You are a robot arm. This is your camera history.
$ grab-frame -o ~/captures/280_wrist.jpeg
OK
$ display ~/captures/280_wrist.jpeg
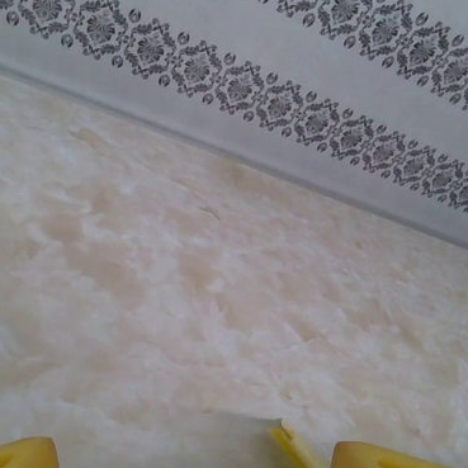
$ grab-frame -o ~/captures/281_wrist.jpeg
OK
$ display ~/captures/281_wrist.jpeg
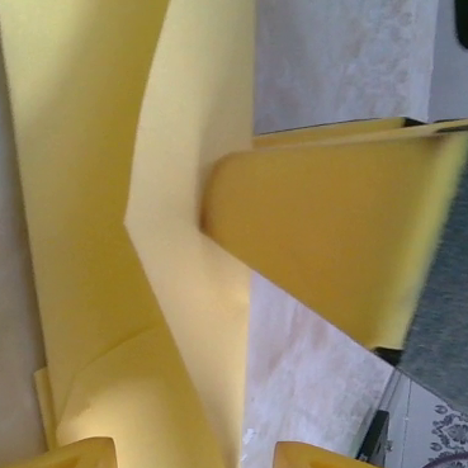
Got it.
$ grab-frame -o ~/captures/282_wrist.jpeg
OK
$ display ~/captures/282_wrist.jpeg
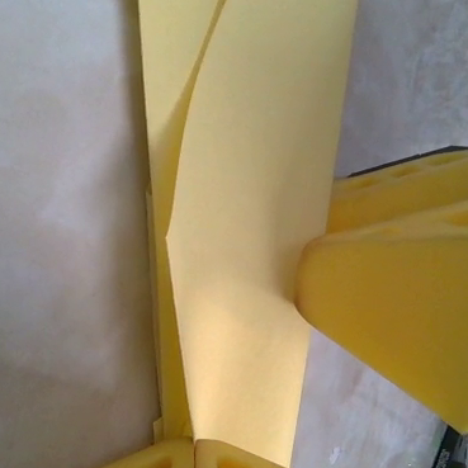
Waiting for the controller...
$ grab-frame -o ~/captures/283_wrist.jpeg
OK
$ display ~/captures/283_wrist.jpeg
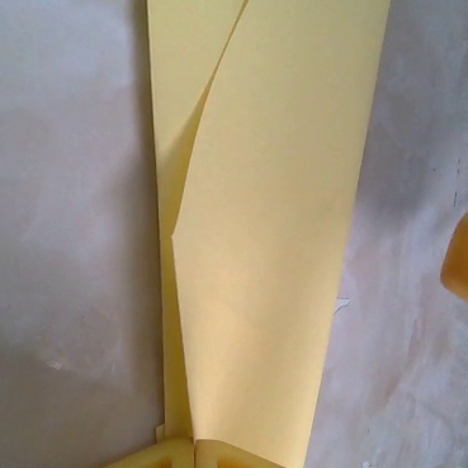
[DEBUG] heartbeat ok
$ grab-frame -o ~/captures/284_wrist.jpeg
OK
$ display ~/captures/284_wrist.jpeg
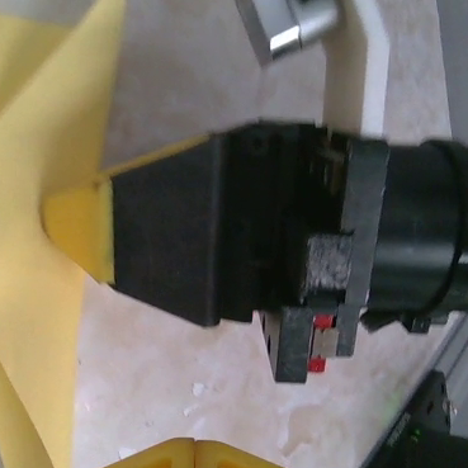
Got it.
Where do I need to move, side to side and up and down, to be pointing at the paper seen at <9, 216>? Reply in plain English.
0.062 m left and 0.019 m up, roughly.
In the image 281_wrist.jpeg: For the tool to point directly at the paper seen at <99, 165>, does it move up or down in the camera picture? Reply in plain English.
Up.
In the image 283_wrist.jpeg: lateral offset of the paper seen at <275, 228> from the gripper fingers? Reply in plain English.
0.017 m right, roughly.
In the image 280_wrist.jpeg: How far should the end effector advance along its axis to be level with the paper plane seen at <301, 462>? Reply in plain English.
Looks like 0.227 m.
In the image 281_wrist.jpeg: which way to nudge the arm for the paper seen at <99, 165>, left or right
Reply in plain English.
left
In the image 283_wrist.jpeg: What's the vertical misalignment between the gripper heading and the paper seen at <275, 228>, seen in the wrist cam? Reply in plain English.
Offset is 0.036 m up.
